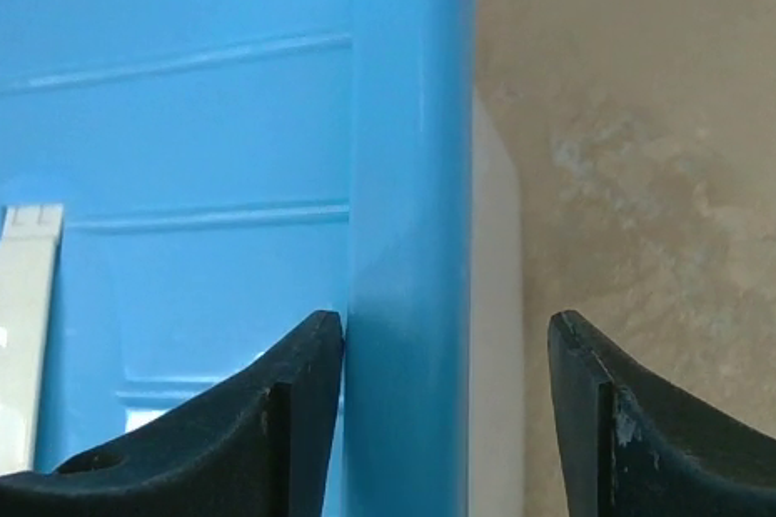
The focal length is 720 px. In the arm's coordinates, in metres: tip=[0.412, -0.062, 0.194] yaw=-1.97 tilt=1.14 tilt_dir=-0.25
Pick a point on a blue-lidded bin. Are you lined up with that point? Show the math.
Blue-lidded bin: pixel (141, 37)
Spot straight below the gripper: (445, 324)
Error right in the picture ≈ -0.082 m
Error up in the picture ≈ 0.078 m
Picture right, in the arm's axes = (cos(yaw), sin(yaw)) = (cos(-1.97), sin(-1.97)) = (-0.389, -0.921)
Picture up, in the arm's axes = (-sin(yaw), cos(yaw)) = (0.921, -0.389)
Move = error right × picture right + error up × picture up = -0.082 × (-0.389, -0.921) + 0.078 × (0.921, -0.389) = (0.104, 0.045) m
Goal = tip + move = (0.412, -0.062) + (0.104, 0.045) = (0.516, -0.017) m
Distance to move = √(0.104² + 0.045²) = 0.113 m
Lined up (within 0.02 m)? 0.113 ≥ 0.02, so no
